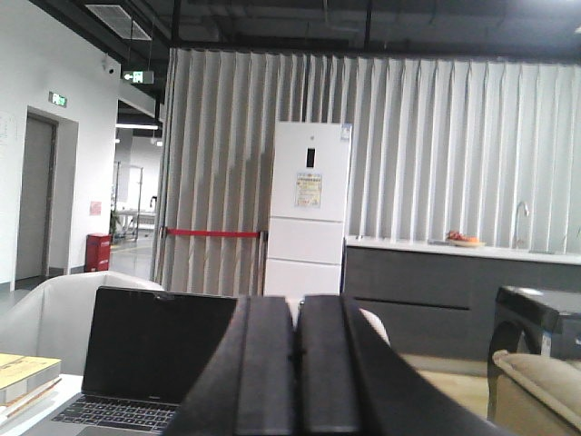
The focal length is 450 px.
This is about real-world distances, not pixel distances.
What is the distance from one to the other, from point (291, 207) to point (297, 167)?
31.4cm

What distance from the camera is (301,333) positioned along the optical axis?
103 millimetres

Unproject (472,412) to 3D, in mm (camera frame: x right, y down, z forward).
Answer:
(30, 34, 74)

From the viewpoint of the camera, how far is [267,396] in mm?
80

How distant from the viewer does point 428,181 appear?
4079 millimetres

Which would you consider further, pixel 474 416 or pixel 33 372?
pixel 33 372

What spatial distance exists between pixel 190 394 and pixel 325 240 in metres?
3.389

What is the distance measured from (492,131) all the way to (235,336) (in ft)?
14.324

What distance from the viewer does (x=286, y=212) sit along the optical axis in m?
3.498

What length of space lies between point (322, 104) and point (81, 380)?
3.617m

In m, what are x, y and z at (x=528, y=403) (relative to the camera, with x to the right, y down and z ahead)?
(0.761, 0.619, 1.422)

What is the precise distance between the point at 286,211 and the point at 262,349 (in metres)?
3.405

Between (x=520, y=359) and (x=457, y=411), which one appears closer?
(x=457, y=411)

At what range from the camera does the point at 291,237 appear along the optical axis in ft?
11.436

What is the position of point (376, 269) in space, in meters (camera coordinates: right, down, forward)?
(0.703, 0.489, 3.540)

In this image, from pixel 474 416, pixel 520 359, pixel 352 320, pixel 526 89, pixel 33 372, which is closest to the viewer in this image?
pixel 474 416

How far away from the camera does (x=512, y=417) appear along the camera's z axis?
4.905 feet

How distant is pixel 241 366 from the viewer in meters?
0.087

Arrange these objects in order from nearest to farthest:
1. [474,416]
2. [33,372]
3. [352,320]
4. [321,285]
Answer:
[474,416], [352,320], [33,372], [321,285]

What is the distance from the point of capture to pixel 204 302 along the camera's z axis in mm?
890

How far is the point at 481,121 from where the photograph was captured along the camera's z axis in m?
4.013

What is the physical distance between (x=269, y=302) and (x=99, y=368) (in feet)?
2.956

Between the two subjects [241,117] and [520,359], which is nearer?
[520,359]
